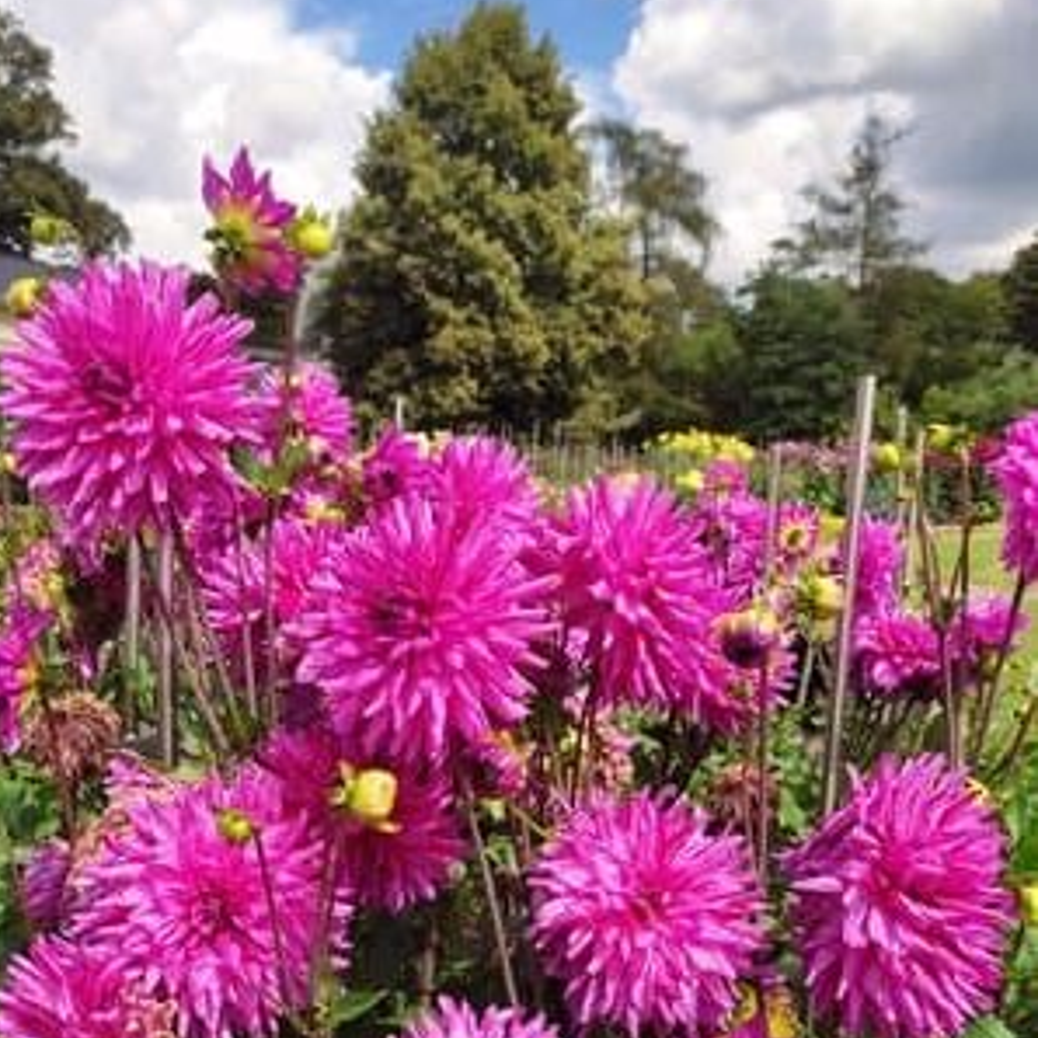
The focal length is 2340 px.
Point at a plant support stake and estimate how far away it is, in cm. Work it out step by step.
Location: (848, 586)
Endpoints: (827, 809), (869, 374)
Apparent size = sqrt((869 - 827)**2 + (809 - 374)**2) = 437 px
Real size ~ 32.4 cm
Distance = focal length * real size / apparent size = 2340 * 32.4 / 437 = 173.5 cm
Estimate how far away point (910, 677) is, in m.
1.867
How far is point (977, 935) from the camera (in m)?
1.402
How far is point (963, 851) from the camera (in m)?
1.402
